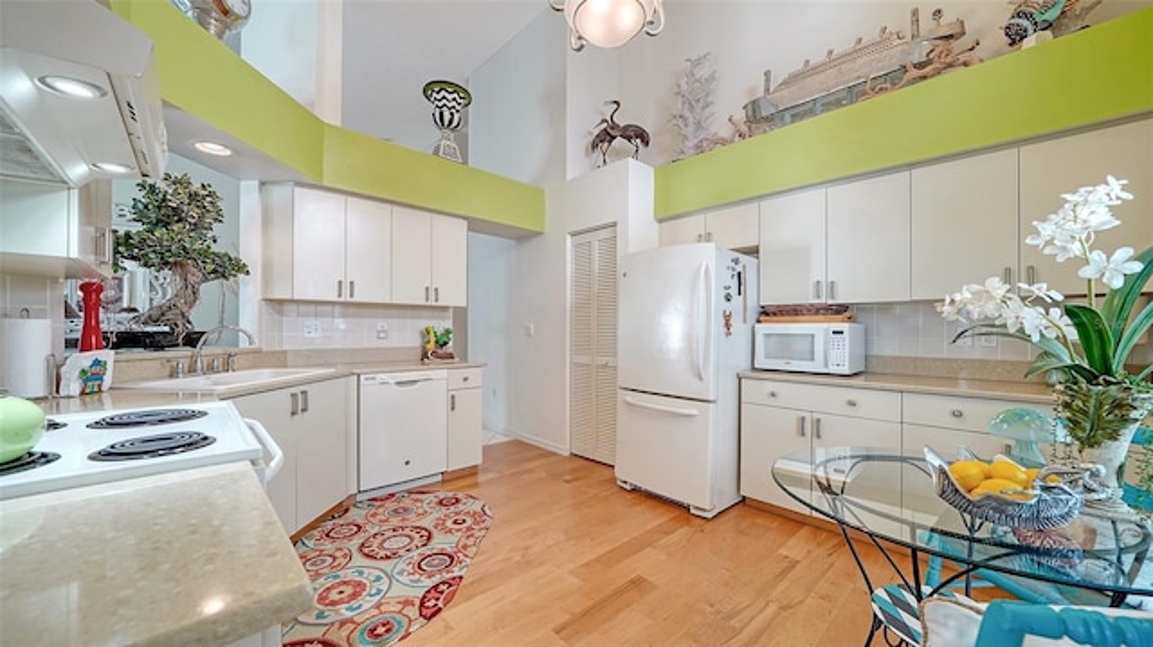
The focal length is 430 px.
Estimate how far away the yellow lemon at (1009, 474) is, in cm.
106.2
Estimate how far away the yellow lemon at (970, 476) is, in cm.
108.4
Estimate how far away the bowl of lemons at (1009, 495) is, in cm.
102.5
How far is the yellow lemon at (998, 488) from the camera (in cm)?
102.2
